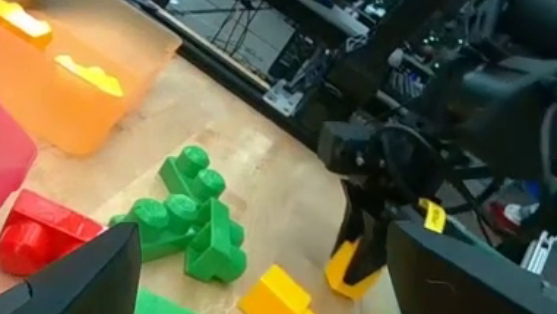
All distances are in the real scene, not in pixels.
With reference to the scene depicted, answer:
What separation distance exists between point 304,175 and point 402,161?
242 millimetres

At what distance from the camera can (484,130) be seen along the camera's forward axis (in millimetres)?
331

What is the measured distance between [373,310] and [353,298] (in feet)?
0.081

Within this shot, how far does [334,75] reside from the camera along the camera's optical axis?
0.709 meters

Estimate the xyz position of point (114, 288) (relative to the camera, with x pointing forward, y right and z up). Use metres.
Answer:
(0.085, -0.031, -0.025)

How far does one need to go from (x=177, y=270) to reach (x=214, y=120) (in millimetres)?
290

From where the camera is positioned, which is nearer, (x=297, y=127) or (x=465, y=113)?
(x=465, y=113)

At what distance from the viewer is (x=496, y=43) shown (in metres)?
0.366

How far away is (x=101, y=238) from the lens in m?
0.090

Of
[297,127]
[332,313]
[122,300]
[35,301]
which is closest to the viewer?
[35,301]

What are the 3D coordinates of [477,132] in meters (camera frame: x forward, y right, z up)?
(0.335, 0.131, 0.016)

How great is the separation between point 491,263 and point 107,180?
0.332 meters

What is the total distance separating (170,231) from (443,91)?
242 mm

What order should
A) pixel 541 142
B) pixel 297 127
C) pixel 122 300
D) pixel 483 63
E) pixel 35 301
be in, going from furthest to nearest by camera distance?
pixel 297 127, pixel 483 63, pixel 541 142, pixel 122 300, pixel 35 301

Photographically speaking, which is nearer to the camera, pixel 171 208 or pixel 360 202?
pixel 171 208

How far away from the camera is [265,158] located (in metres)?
0.600

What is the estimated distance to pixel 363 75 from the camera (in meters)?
0.694

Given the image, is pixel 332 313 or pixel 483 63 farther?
pixel 332 313

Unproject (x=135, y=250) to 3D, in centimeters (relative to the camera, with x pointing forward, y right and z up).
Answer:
(10.0, -3.1, -2.0)

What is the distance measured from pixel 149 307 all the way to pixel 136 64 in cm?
37.6

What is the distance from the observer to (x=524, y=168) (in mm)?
336

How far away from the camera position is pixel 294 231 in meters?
0.493

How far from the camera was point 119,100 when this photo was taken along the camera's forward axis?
1.169ft
